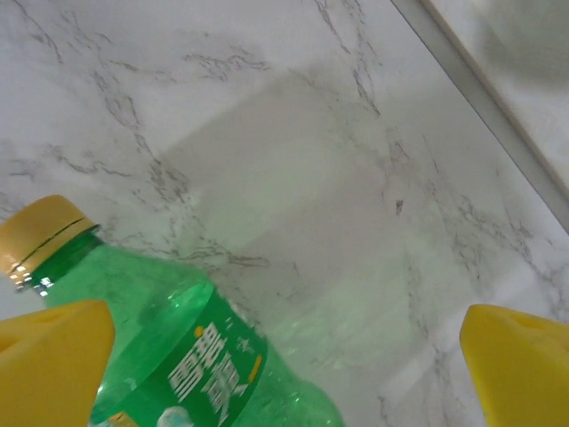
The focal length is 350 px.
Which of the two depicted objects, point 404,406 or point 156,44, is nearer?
point 156,44

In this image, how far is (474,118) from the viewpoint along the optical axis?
23.3cm

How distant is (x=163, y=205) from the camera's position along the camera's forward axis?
6.43 inches

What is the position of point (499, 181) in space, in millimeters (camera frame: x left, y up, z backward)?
(-150, 21, -239)

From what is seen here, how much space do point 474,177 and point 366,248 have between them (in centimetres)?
9.6

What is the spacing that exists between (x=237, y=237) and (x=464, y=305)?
15.6 cm

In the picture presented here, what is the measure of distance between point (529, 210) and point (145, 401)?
0.269 m

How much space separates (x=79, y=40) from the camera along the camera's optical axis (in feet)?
0.504

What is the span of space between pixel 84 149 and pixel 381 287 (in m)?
0.170

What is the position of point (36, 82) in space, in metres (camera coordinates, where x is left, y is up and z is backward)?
(0.106, 0.056, -0.147)

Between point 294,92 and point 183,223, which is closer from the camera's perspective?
point 183,223

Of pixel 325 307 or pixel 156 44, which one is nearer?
pixel 156 44

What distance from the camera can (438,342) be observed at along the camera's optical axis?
0.709ft

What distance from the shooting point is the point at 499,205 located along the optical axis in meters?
0.238

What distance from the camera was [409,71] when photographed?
0.216m

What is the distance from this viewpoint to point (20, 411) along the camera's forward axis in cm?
6.5

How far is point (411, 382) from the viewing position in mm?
208

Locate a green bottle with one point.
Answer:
(209, 365)
